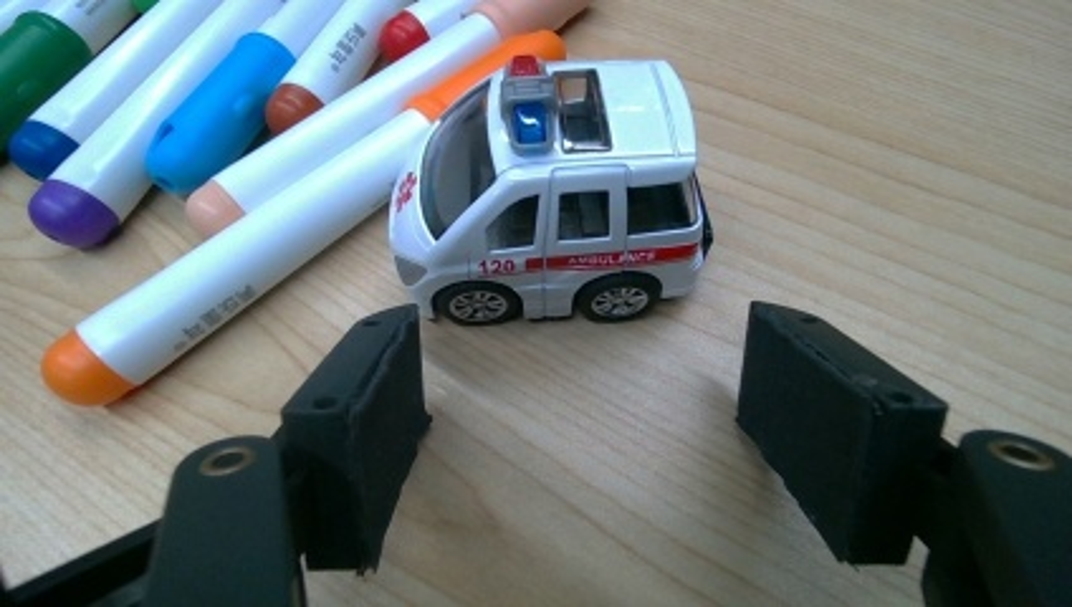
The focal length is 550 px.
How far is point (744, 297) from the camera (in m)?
0.122
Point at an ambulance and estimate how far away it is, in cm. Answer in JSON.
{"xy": [557, 201], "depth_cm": 9.3}
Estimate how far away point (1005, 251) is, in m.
0.128
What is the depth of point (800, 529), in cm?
9.8
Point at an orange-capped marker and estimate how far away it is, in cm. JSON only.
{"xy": [254, 254], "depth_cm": 11.7}
